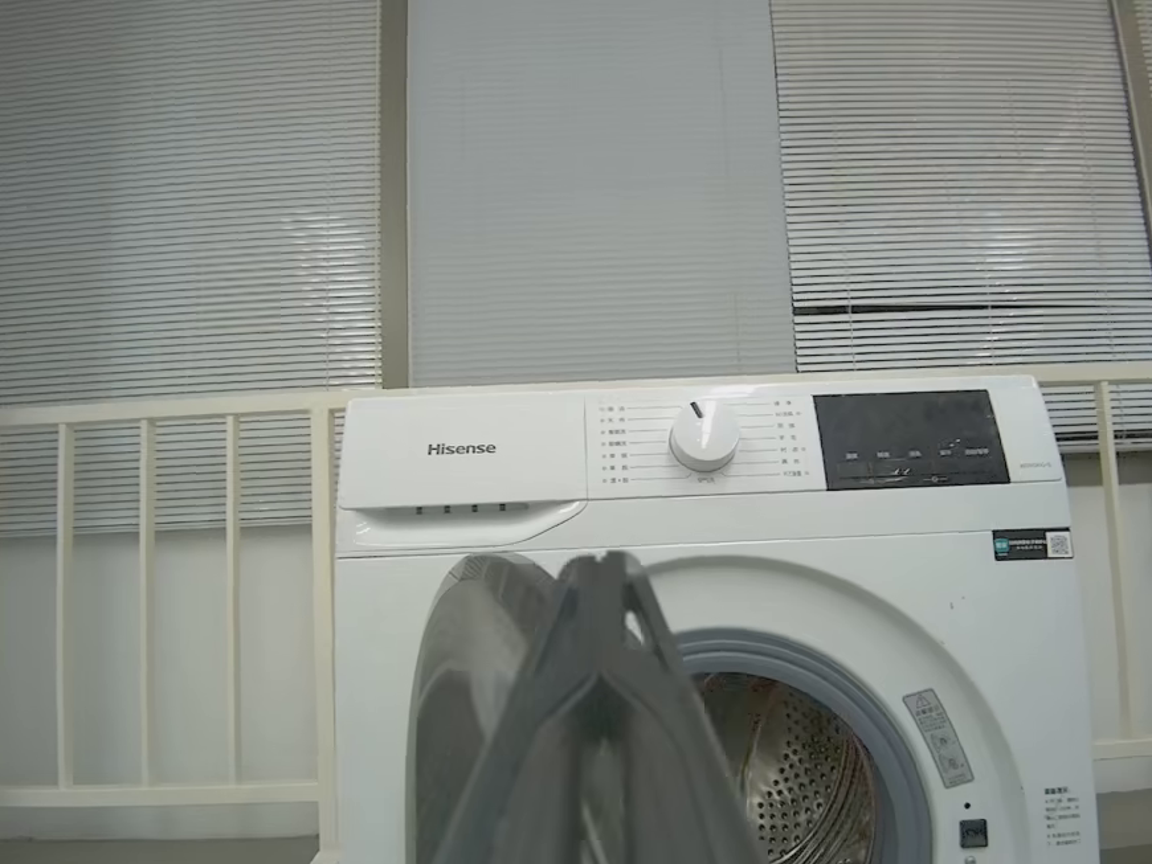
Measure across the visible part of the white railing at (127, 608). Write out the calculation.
Real size ≈ 72.5 cm
Edges: (127, 806), (129, 403)
Size in pixels = √((129 - 127)² + (806 - 403)²) = 403 px
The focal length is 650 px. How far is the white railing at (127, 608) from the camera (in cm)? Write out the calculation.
Distance = focal length · real size / size in pixels = 650 · 72.5 / 403 = 116.9 cm
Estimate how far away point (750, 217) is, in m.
1.27
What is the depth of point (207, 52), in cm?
130.1
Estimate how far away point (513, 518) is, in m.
0.49
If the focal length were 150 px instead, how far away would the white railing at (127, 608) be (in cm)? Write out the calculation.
Distance = focal length · real size / size in pixels = 150 · 72.5 / 403 = 27.0 cm
